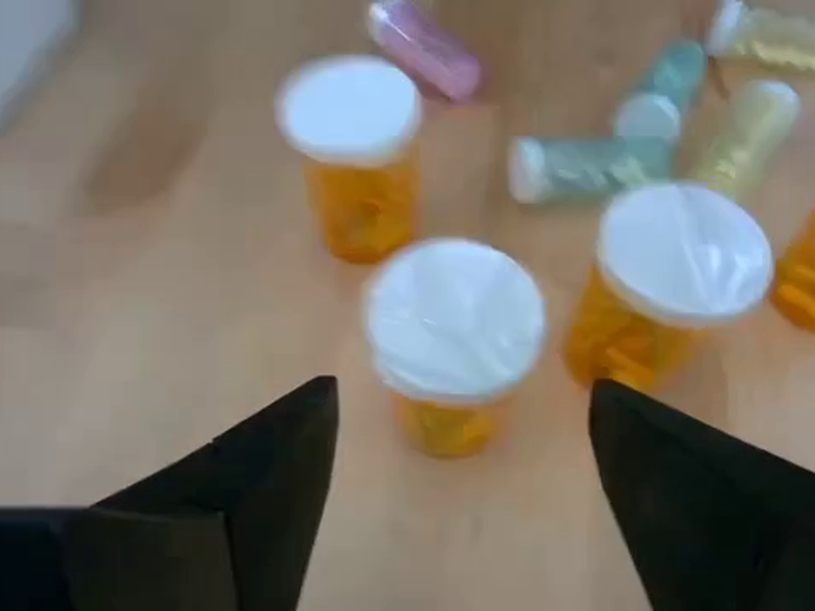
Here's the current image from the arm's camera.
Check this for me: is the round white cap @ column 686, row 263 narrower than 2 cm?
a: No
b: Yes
a
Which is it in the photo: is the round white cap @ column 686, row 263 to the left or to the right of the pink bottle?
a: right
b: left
a
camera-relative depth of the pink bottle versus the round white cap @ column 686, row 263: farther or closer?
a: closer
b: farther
b
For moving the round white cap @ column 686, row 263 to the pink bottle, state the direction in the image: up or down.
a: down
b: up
b
